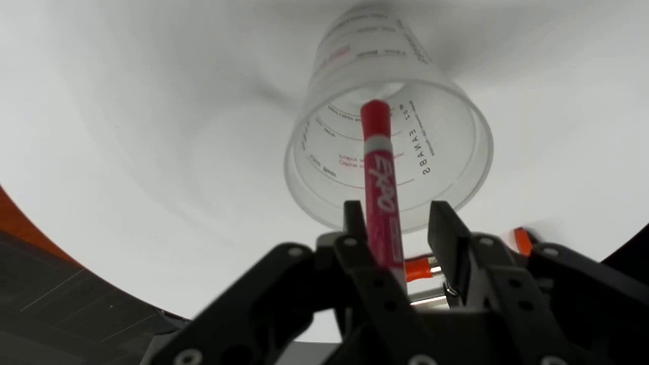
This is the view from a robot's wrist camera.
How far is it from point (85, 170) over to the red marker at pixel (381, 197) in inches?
Straight line: 10 in.
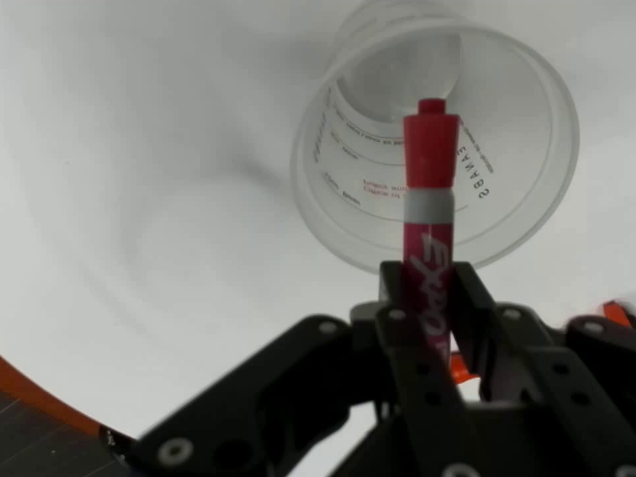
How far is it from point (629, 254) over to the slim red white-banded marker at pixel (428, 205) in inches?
Straight line: 10 in.
